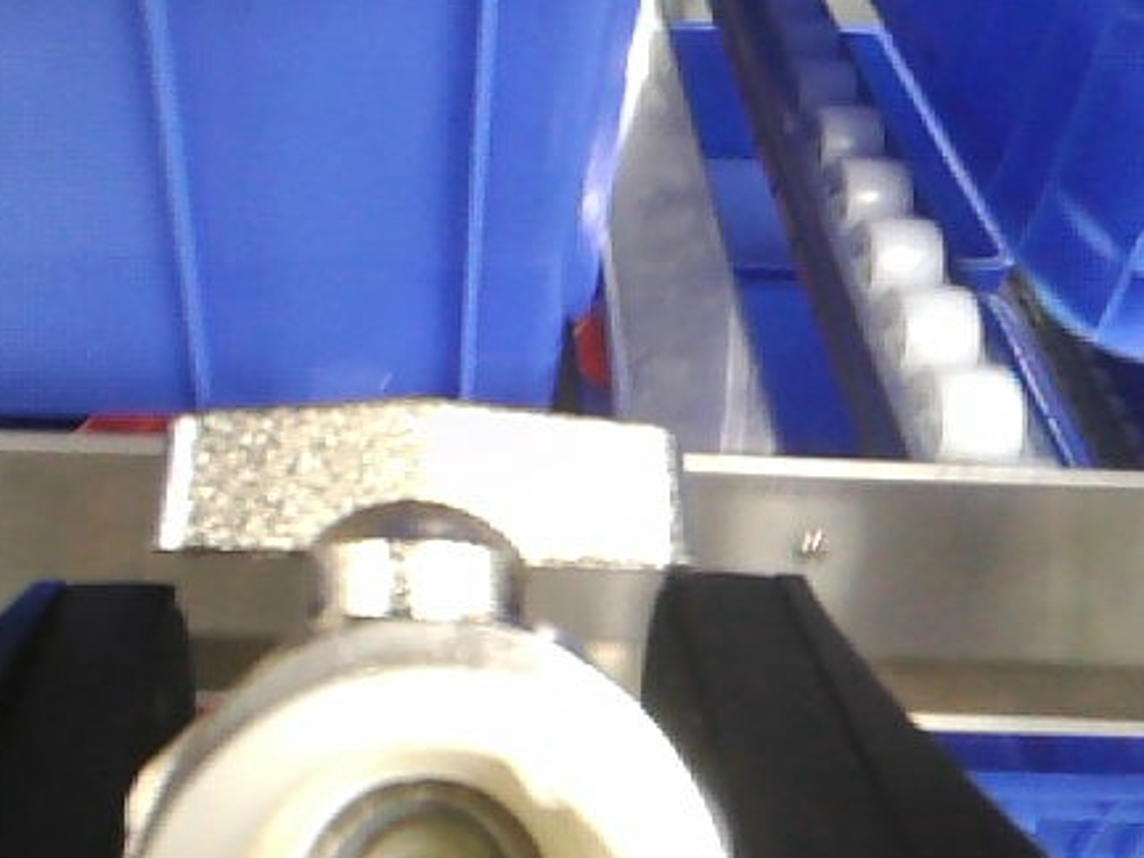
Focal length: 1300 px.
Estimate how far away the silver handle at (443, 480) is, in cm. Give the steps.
Actual size: about 4.2 cm
Endpoints: (168, 469), (676, 491)
Size in the image = sqrt((676 - 168)^2 + (491 - 469)^2) = 508 px
Depth = focal length * actual size / size in the image = 1300 * 4.2 / 508 = 10.7 cm
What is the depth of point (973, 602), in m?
0.32
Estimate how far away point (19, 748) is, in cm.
9.1
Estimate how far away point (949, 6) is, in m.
0.46
